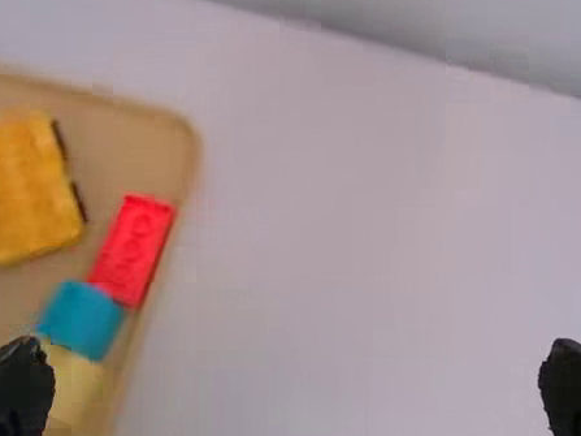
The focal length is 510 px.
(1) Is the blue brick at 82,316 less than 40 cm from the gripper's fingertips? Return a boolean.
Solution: true
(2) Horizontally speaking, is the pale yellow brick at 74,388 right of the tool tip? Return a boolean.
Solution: false
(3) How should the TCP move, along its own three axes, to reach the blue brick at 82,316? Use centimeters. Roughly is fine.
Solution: 11 cm to the left, 11 cm down, 14 cm forward
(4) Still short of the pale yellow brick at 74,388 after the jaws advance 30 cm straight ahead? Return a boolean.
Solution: false
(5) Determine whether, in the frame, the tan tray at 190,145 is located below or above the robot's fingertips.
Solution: above
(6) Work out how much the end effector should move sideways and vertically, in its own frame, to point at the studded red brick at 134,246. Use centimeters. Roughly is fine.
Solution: 10 cm to the left, 10 cm down
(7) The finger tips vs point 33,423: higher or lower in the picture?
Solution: higher
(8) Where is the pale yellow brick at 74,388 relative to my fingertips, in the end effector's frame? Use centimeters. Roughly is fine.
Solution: 11 cm to the left, 14 cm down, 12 cm forward
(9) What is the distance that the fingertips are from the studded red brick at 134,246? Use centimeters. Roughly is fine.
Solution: about 24 cm
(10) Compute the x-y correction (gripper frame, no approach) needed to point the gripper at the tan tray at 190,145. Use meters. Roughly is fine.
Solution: 0.07 m to the left, 0.06 m down
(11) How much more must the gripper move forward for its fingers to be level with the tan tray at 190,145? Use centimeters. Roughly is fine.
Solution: about 27 cm
